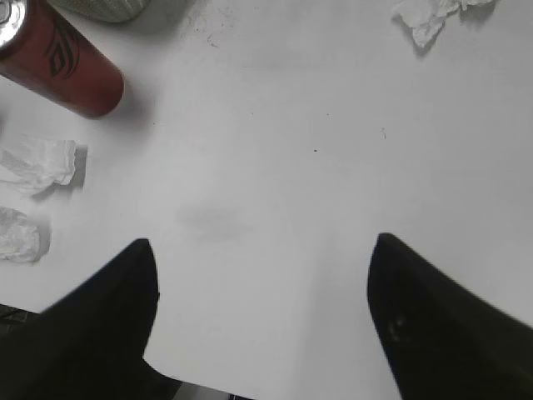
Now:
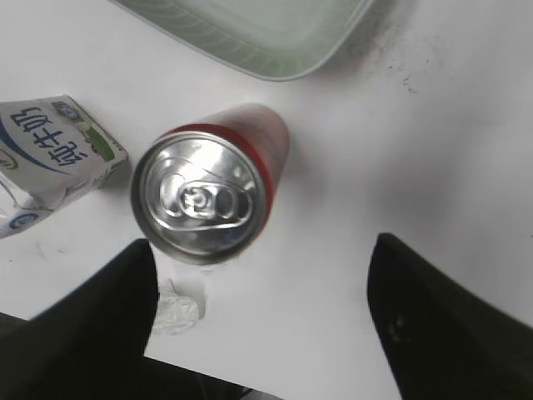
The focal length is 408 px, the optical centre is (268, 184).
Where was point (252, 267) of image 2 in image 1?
[94, 197]
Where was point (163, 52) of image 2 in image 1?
hidden
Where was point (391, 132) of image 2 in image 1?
[202, 75]
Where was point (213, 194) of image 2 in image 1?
out of view
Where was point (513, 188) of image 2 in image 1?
[296, 113]
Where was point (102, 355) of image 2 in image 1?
on the gripper
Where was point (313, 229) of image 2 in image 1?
[146, 157]
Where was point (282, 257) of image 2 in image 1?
[120, 184]
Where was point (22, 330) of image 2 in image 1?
on the gripper
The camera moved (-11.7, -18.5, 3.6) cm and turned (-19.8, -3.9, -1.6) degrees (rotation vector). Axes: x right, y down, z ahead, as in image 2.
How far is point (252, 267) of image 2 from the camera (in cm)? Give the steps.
Match in image 1: (94, 197)
Lens distortion: small
Corrected for the turn = (94, 197) rotated by (19.8, 3.9, 1.6) degrees = (120, 48)
Disparity in y = 48 - 267 = -219 px
Pixels from centre = 48 - 184 = -136 px
Depth = (focal length * move down - pixels from centre * move ahead) / disparity = (408 * (-18.5) - (-136) * 3.6) / (-219) = (-7548 - (-489.6)) / (-219) = -7058.4 / (-219) = 32.2 cm
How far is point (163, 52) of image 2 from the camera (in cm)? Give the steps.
Match in image 1: hidden, so can't triangulate
Estimated depth: about 28.7 cm
